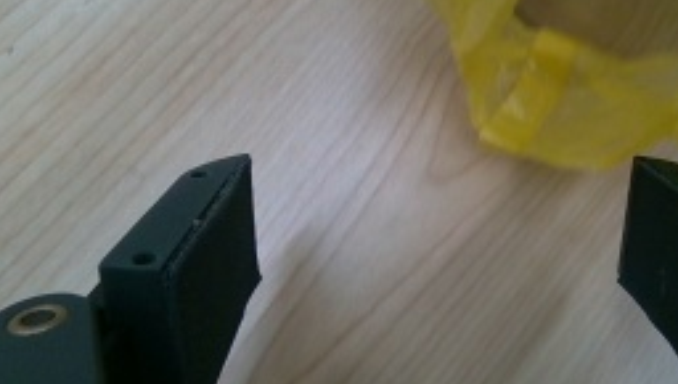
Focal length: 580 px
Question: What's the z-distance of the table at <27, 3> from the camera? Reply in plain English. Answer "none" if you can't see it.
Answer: The table at <27, 3> has a depth from the camera of 14.6 cm.

